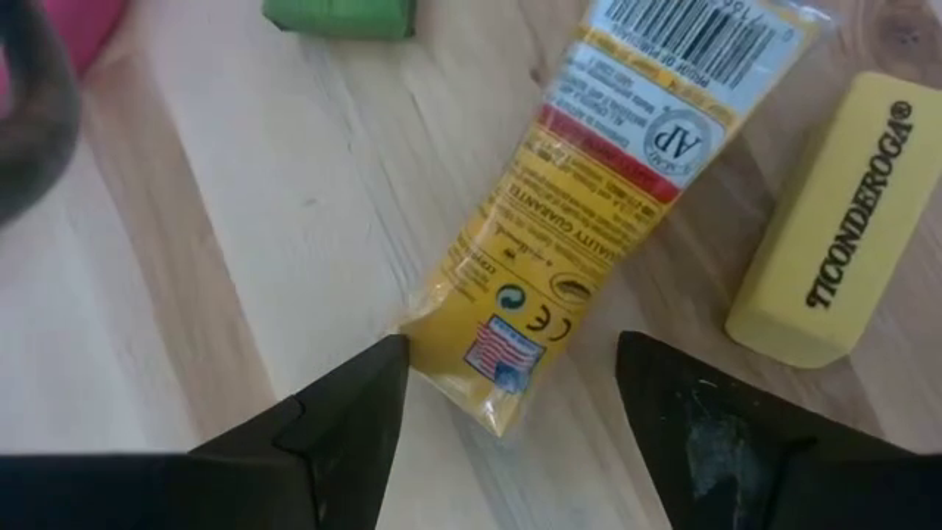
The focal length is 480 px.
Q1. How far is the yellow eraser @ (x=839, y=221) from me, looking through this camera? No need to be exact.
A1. 9 centimetres.

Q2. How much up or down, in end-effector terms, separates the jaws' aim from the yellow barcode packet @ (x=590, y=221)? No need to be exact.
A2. 3 centimetres up.

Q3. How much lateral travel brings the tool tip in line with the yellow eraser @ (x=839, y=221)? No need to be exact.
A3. 6 centimetres right.

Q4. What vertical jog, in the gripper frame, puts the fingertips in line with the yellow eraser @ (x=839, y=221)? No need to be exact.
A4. 3 centimetres up.

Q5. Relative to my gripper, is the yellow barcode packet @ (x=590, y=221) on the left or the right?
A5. Right.

